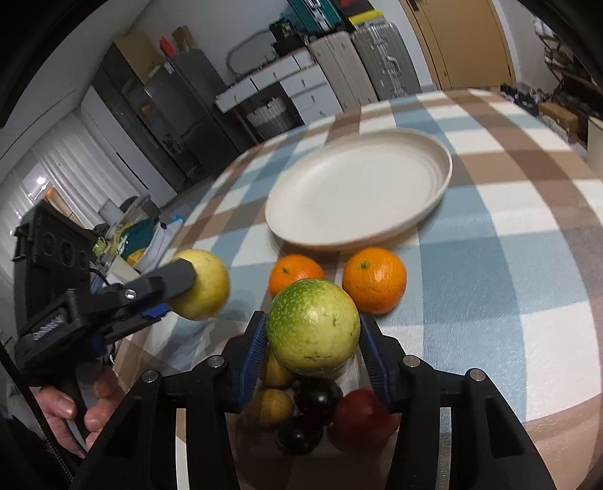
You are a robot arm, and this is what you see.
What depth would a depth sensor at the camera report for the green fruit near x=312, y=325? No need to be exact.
~91 millimeters.
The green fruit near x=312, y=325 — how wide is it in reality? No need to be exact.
~42 millimeters.
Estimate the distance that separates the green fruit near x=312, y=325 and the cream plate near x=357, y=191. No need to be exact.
~179 millimeters.
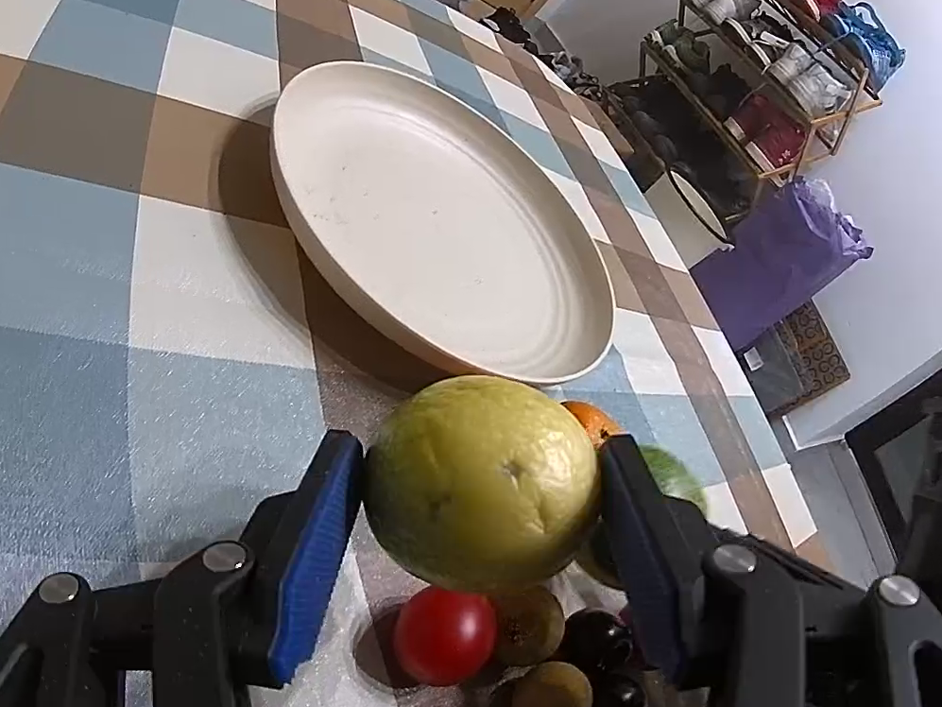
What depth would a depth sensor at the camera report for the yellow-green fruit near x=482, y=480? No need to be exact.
~98 millimeters.
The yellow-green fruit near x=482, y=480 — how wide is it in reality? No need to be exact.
~45 millimeters.
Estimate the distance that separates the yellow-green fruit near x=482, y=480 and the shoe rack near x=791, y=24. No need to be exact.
~2013 millimeters.
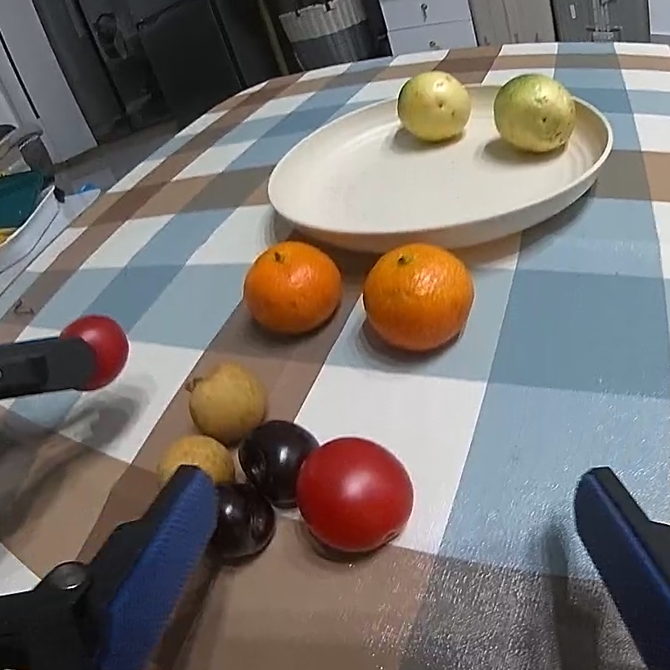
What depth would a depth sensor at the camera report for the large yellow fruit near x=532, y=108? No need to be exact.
~245 millimeters.
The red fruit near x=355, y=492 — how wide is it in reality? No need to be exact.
~30 millimeters.
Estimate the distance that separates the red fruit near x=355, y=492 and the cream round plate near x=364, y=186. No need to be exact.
~215 millimeters.
